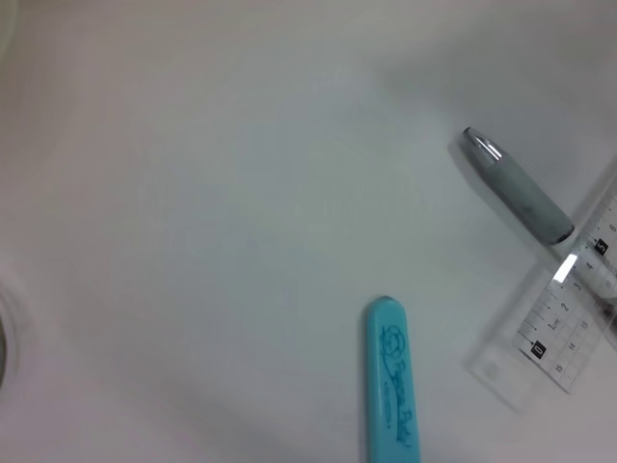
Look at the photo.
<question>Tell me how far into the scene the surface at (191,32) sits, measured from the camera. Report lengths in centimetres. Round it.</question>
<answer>Approx. 21 centimeters.</answer>
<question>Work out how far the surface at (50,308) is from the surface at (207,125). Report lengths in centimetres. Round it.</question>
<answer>Approx. 8 centimeters.</answer>
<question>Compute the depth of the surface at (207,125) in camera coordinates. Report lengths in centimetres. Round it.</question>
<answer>Approx. 21 centimeters.</answer>
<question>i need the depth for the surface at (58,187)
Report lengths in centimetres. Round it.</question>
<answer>Approx. 20 centimeters.</answer>
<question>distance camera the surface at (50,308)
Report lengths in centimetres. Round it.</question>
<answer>Approx. 19 centimeters.</answer>
